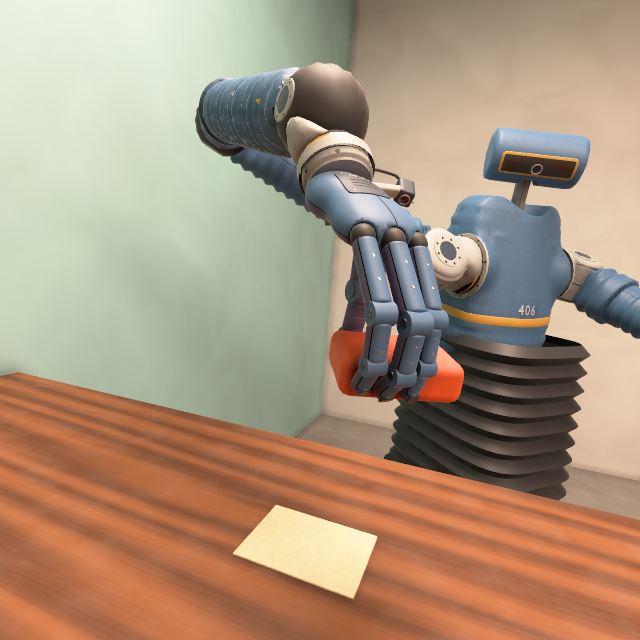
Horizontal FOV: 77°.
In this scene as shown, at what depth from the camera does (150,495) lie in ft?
1.537

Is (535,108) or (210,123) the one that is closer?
(210,123)

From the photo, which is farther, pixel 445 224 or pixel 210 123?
pixel 445 224

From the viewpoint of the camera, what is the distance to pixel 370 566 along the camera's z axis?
0.383 metres

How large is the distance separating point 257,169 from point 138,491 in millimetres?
590

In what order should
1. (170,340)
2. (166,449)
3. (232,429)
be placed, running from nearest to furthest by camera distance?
(166,449) → (232,429) → (170,340)

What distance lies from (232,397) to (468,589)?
4.794 ft

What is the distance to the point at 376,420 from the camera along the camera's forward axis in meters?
2.746

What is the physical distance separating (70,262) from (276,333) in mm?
1174

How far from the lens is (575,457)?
92.19 inches

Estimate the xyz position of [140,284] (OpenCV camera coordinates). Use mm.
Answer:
(-523, -103, 1177)

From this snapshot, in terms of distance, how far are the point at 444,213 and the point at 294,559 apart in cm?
240.1

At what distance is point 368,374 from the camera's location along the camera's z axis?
24.8 cm

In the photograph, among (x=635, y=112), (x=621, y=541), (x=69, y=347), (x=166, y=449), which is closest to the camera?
(x=621, y=541)

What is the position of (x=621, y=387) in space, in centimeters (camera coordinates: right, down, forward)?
(166.4, 37.3, 223.1)

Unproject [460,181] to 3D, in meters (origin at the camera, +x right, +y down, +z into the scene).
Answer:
(0.843, -0.831, 2.424)

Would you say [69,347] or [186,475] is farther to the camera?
[69,347]

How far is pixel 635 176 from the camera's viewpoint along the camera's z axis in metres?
2.123

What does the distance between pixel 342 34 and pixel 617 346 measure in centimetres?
239.4

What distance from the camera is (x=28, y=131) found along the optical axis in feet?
2.769

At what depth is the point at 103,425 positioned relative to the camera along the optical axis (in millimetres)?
647

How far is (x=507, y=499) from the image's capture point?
0.521 meters

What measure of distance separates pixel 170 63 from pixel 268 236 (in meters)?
0.795
